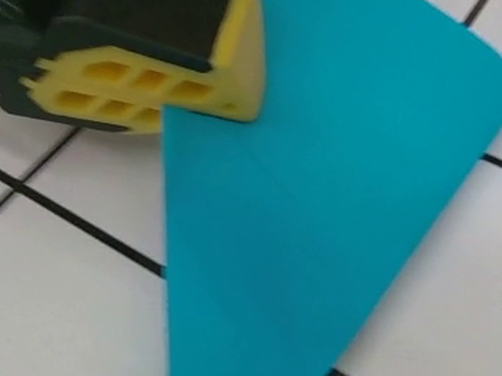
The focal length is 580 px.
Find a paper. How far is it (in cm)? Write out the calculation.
Location: (321, 183)
Edges: (164, 181), (363, 325)
Apparent span = √((363 - 164)² + (325 - 181)²) = 246 px
Real span ≈ 7.1 cm
Depth = focal length × real span / apparent span = 580 × 7.1 / 246 = 16.7 cm
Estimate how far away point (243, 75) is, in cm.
14.8
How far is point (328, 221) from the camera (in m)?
0.174
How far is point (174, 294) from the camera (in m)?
0.152
